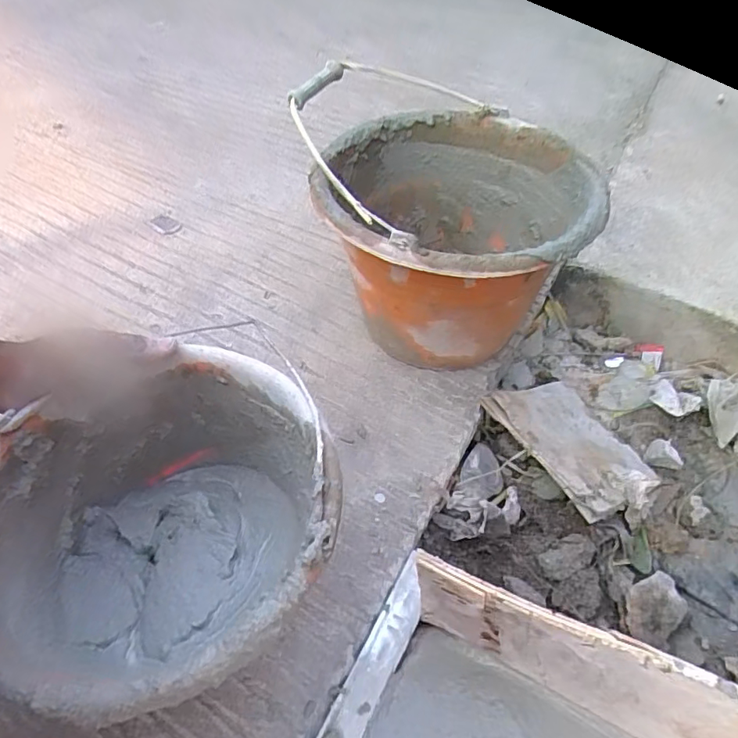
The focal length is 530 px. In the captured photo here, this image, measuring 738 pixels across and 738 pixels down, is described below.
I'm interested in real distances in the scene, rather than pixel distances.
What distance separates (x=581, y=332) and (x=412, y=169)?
0.350m

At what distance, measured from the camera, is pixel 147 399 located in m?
0.424

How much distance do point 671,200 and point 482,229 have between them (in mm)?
390

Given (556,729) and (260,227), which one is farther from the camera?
(260,227)

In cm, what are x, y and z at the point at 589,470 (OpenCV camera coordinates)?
(22.5, 10.3, 53.9)

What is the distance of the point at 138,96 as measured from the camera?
3.594ft

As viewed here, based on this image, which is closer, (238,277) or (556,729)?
(556,729)

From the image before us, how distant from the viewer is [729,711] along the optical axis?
0.905 ft

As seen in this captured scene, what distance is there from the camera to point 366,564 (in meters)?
0.466

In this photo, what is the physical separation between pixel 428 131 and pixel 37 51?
3.862ft

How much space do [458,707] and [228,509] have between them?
23.2 centimetres

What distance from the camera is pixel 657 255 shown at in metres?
0.752

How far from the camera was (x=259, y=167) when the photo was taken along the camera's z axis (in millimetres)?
906

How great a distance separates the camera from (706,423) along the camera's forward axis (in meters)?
0.671

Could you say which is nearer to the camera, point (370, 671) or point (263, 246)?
point (370, 671)

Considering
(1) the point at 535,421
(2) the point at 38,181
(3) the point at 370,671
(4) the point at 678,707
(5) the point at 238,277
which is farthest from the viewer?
(2) the point at 38,181

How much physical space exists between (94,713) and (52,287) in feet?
1.930

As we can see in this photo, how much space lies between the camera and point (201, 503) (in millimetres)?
423

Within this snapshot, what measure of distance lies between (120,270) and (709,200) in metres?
0.900

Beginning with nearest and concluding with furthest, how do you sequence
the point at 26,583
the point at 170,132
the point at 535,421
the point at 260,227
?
the point at 26,583
the point at 535,421
the point at 260,227
the point at 170,132

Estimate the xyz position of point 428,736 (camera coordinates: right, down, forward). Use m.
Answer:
(0.043, 0.263, 0.378)

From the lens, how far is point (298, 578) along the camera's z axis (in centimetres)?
30.8

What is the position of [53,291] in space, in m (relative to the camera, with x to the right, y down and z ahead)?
(-0.415, -0.101, 0.695)
